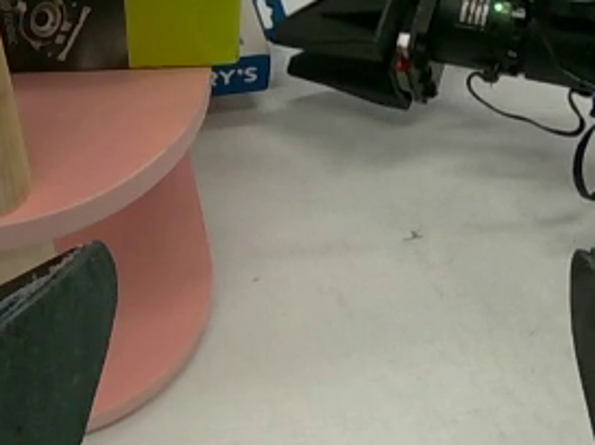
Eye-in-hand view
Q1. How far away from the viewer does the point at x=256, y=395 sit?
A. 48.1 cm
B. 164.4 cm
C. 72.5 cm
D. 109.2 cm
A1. A

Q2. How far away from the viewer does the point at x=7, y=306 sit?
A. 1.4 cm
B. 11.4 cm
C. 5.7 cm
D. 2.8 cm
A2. B

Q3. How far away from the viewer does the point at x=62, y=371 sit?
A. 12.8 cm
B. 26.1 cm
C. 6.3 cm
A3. A

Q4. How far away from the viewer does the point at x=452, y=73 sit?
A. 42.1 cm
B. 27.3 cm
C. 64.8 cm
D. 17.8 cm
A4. C

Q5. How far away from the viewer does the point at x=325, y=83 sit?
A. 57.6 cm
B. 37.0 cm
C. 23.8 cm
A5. A

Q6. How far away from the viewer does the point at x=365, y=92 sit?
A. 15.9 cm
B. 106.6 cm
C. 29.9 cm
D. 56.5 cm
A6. D

